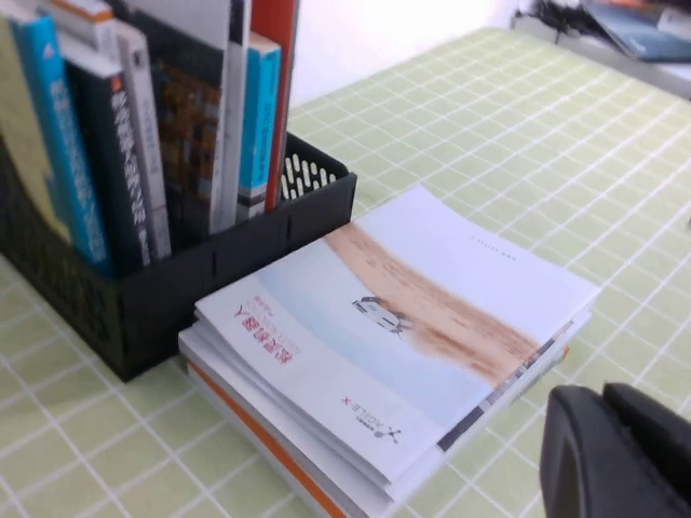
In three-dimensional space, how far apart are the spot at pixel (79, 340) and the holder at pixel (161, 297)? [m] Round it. 0.11
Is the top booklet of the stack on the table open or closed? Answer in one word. Closed
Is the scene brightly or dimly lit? Brightly lit
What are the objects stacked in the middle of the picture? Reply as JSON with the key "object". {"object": "brochures"}
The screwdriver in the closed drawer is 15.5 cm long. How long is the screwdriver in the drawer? 15.5 cm
